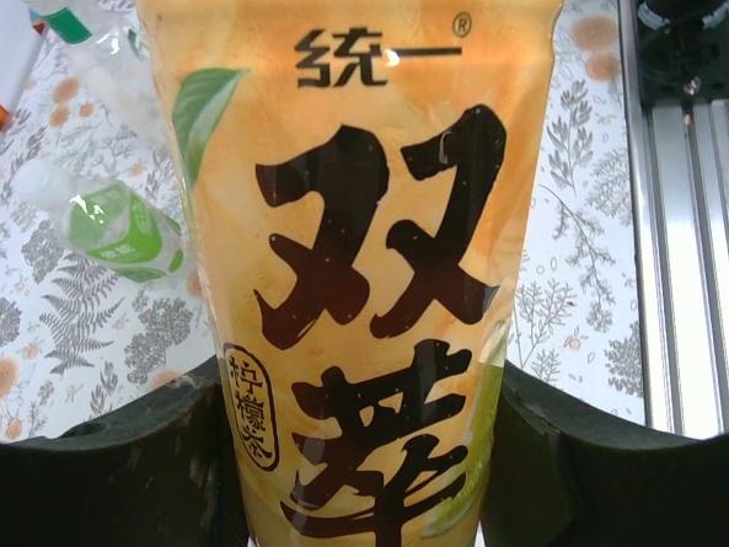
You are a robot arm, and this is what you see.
Query: Quick one: depth of the spot at pixel [298, 477] in inches? Number only.
Result: 3.1
Query: From where this photo was taken, how far away is the spot at pixel [680, 42] in inches? Number only.
Result: 16.0
Query: 20 in: is the spot at pixel [530, 245] farther than that from the camera?
Result: no
Query: What's the as-the-crow-flies distance from the spot at pixel [157, 418] to the spot at pixel [530, 245] in inches? Number only.
Result: 14.1
Query: How much distance lies between the spot at pixel [680, 42] and the spot at pixel [298, 477], point to point in inches? Number only.
Result: 19.1
Query: Please tell me the depth of the spot at pixel [718, 54] as seen from the camera. [inches] Number only.
Result: 15.6
Query: How far do you reckon the spot at pixel [622, 359] is from the spot at pixel [548, 291] in inches? Number only.
Result: 2.8
Query: How far away from the viewer does the spot at pixel [548, 291] sit in inches? Number only.
Result: 14.7
